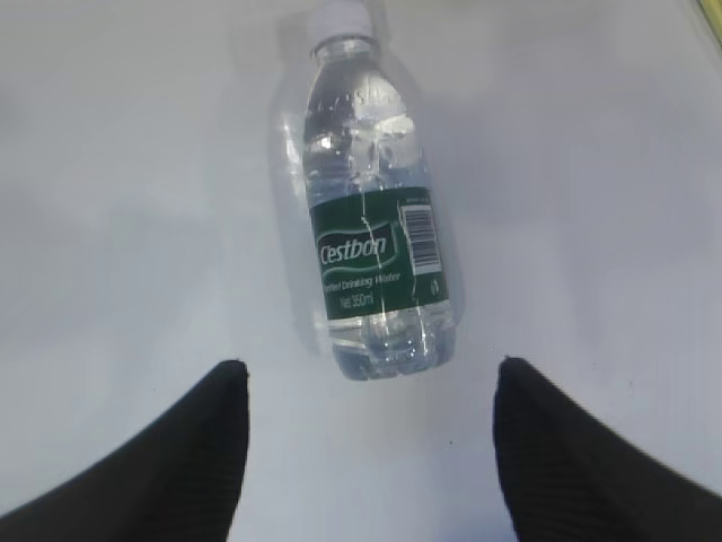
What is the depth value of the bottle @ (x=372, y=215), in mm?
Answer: Approximately 243 mm.
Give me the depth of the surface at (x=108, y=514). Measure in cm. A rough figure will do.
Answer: Approximately 7 cm.
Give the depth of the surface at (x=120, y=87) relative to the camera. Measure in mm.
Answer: Approximately 297 mm.
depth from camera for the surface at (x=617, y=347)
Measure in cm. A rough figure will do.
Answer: Approximately 30 cm.
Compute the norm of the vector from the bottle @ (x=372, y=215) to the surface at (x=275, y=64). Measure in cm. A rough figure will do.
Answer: Approximately 12 cm.
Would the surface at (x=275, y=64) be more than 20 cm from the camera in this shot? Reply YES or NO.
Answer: YES.
